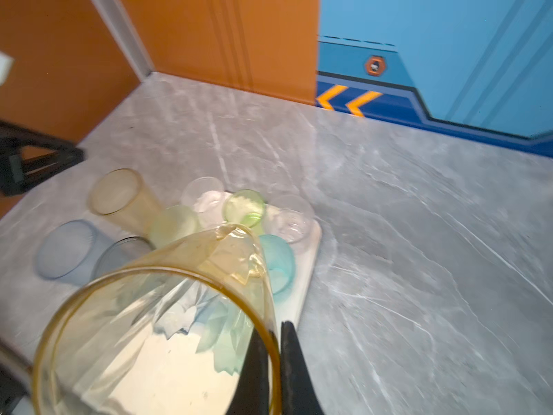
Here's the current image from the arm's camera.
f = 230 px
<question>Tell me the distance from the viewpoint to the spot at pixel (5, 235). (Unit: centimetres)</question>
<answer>Somewhere near 52.8 centimeters.</answer>
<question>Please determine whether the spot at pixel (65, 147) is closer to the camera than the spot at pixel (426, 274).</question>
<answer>Yes</answer>
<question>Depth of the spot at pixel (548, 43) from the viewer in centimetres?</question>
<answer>The spot at pixel (548, 43) sits about 37.3 centimeters away.</answer>
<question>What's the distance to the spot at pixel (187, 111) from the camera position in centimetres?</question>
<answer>Close to 66.7 centimeters.</answer>
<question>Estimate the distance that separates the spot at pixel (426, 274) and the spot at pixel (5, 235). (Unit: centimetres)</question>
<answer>87.5 centimeters or so.</answer>
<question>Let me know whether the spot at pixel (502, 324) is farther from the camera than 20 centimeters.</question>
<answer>Yes</answer>
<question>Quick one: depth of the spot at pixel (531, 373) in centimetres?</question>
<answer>Roughly 32.7 centimeters from the viewpoint.</answer>
